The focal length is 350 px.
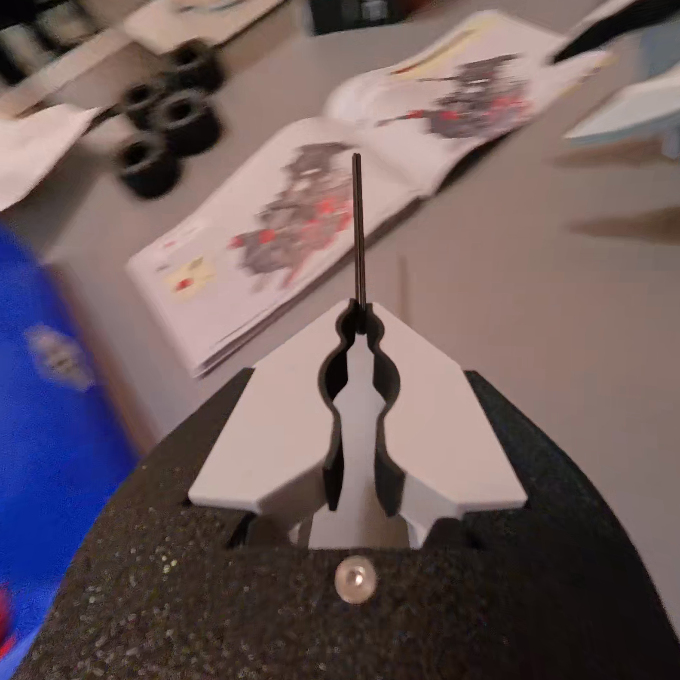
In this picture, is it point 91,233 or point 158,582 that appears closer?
point 158,582

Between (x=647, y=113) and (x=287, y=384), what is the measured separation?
0.634 feet

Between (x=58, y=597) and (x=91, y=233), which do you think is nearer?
(x=58, y=597)

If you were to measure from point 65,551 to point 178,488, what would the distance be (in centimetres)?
10.3

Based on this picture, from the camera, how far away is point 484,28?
306mm

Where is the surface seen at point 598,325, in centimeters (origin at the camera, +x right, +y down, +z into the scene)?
(14.6, -0.8, 18.7)

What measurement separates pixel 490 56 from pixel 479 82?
0.035 meters

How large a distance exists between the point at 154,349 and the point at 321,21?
13.82 inches

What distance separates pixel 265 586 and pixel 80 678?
2.2 cm

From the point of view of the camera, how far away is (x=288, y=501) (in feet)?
0.218

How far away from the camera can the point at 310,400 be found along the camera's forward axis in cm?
8.7

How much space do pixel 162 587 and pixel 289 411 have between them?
1.56 inches

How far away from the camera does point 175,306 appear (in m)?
0.255

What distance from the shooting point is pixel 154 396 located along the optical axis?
232 millimetres

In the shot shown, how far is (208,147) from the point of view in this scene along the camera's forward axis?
12.66 inches

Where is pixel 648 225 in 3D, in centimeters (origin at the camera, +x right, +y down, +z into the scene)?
(18.9, -7.0, 20.3)

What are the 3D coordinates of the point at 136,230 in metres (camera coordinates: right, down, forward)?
(-0.169, -0.091, 0.299)

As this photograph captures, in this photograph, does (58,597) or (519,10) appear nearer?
(58,597)

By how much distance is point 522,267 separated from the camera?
211mm

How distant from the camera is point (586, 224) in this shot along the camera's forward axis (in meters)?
0.212

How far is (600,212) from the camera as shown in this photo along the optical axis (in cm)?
21.3
